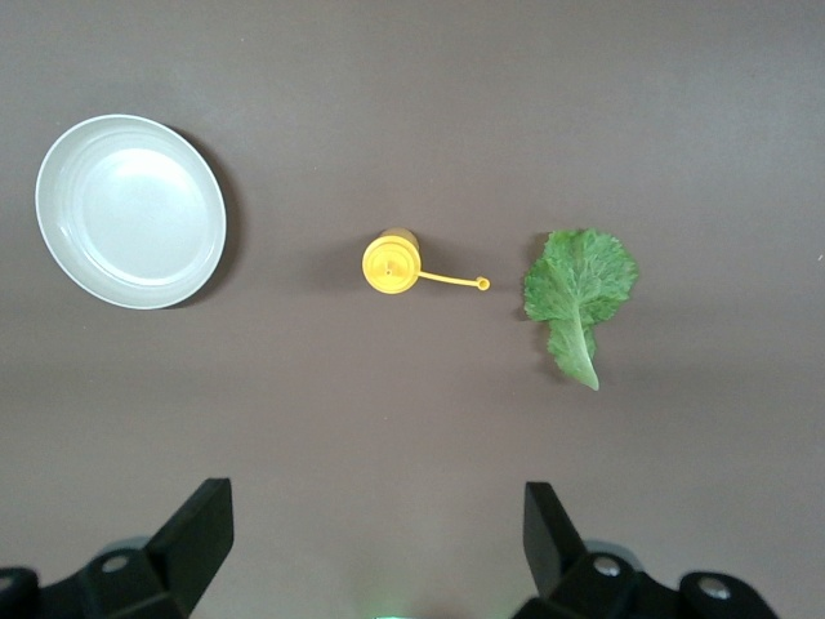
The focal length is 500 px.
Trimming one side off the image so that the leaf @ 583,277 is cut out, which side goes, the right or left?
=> right
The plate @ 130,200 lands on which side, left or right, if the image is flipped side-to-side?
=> right
